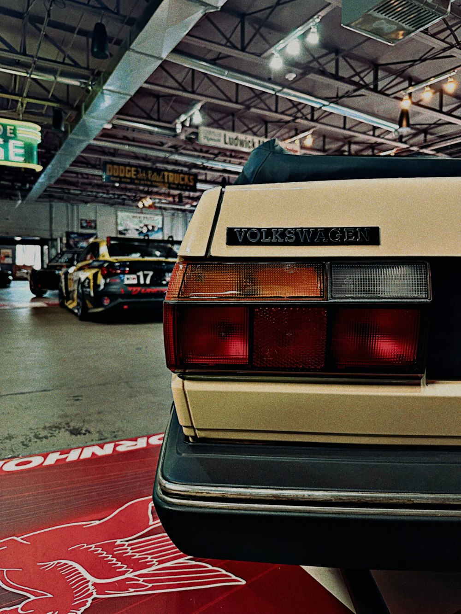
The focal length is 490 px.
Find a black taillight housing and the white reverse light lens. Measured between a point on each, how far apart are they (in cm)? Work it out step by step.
Black taillight housing: pixel (298, 318), depth ≈ 65.3 cm
White reverse light lens: pixel (381, 280), depth ≈ 63.2 cm
Offset in the image plane ≈ 11.5 cm
Depth offset = 65.3 - 63.2 = 2.1 cm
Distance = √(offset in the image plane² + depth offset²) = √(11.5² + 2.1²) = 11.7 cm
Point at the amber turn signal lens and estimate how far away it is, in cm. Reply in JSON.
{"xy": [246, 280], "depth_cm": 65.7}
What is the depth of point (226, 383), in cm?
67.4
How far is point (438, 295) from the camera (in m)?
0.659
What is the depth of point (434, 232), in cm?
63.7
